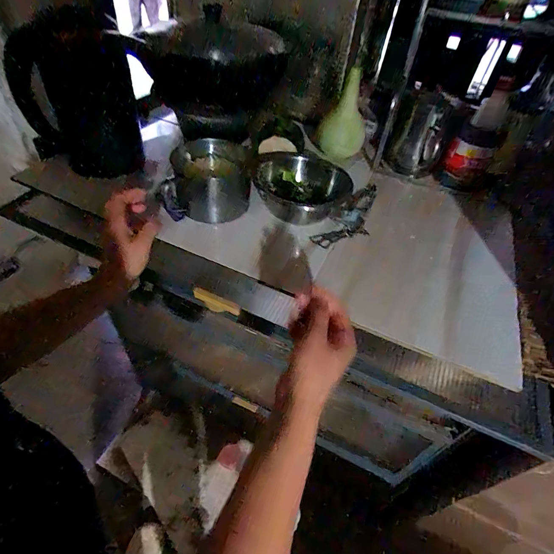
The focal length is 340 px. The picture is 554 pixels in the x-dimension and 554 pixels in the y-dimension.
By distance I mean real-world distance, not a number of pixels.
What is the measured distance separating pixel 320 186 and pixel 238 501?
55.9 centimetres

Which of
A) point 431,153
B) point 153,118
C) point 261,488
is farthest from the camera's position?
point 153,118

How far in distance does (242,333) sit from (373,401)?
1.427ft

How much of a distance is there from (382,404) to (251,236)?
18.73 inches

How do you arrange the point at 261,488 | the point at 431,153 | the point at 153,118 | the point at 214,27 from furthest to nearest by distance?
the point at 153,118 → the point at 431,153 → the point at 214,27 → the point at 261,488

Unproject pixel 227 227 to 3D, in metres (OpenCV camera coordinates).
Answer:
(-0.098, -0.099, 0.674)

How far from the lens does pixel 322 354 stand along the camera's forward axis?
0.346 metres

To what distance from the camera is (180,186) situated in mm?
629

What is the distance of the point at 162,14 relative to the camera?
66.1cm

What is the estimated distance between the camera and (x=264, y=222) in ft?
2.123

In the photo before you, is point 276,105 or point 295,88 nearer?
point 295,88

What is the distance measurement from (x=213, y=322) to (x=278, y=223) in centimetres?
23.1

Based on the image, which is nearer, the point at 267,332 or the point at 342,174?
the point at 267,332

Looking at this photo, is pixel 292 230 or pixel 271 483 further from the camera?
pixel 292 230

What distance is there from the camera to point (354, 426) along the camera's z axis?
0.877m

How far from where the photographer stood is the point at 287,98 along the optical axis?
0.584 metres

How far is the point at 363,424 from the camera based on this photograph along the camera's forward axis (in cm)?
84.9

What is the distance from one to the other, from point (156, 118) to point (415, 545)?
1269 mm

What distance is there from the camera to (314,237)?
23.65 inches

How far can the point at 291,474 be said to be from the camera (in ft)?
0.986

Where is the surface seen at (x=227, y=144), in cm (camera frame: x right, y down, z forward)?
(-9.2, -24.8, 63.6)

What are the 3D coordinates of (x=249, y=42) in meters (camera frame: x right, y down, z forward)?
(-0.044, -0.381, 0.552)

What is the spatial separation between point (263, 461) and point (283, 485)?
0.026 m
